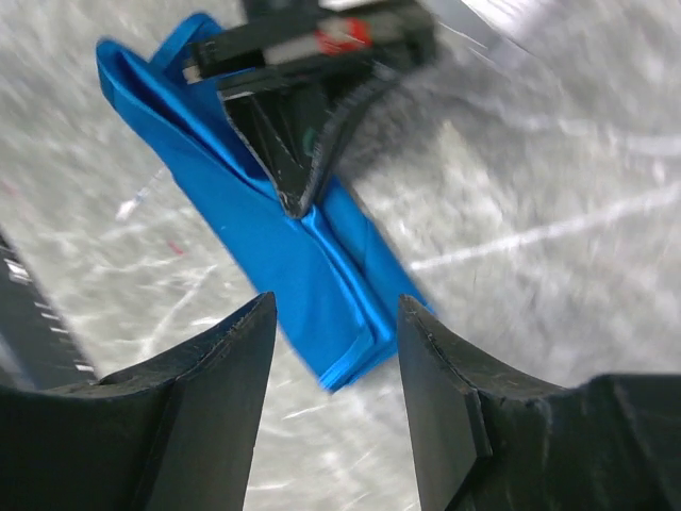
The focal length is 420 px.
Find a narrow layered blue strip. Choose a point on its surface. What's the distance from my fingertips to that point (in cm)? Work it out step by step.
Where the fingertips would meet: at (333, 305), depth ≈ 14.9 cm
Narrow layered blue strip: at (334, 276), depth ≈ 24.0 cm
Forward = object depth - fingertip depth = 24.0 - 14.9 = 9.1 cm
Right of the fingertips ≈ -0.3 cm
Down from the fingertips ≈ -0.5 cm
Straight-line distance = √(forward² + right² + down²) = √(9.1² + (-0.3)² + (-0.5)²) = 9.1 cm
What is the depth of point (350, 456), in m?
0.28
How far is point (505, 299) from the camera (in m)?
0.24
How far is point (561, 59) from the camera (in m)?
0.22
